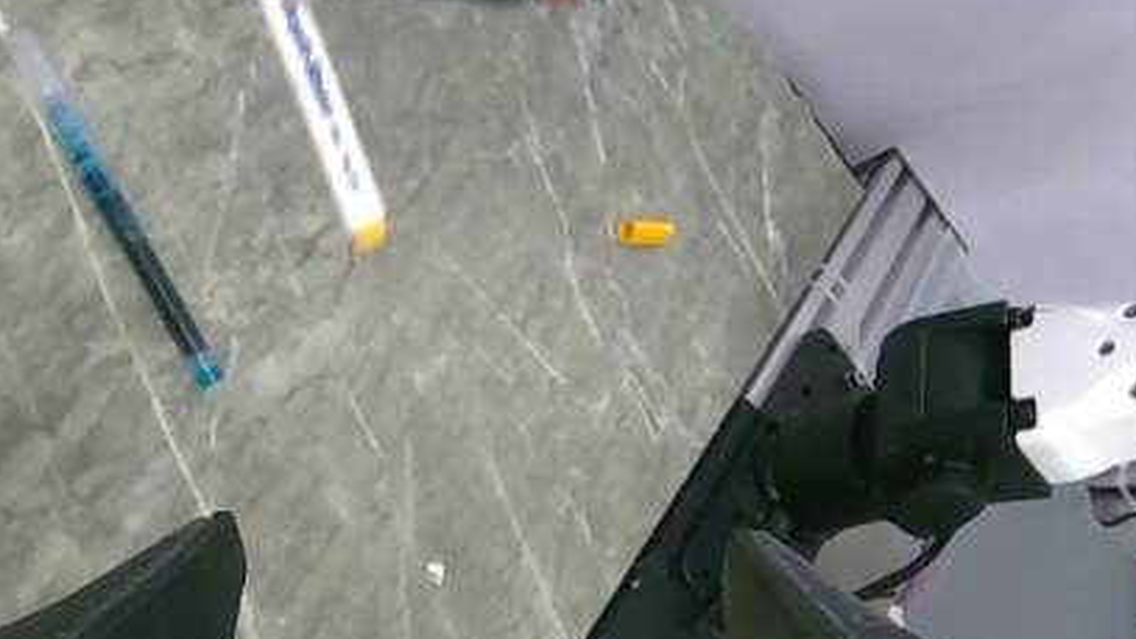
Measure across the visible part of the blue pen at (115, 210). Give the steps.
True span ≈ 14.5 cm
Edge pixels: (17, 32), (211, 383)
Apparent span = √((211 - 17)² + (383 - 32)²) = 401 px
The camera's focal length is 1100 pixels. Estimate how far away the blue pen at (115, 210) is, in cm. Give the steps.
Distance = focal length · true span / apparent span = 1100 · 14.5 / 401 = 39.8 cm
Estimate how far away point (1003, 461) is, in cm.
44.7
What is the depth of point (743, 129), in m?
0.650
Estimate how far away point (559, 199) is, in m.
0.538
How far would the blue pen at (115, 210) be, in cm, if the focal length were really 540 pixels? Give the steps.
Distance = focal length · true span / apparent span = 540 · 14.5 / 401 = 19.5 cm
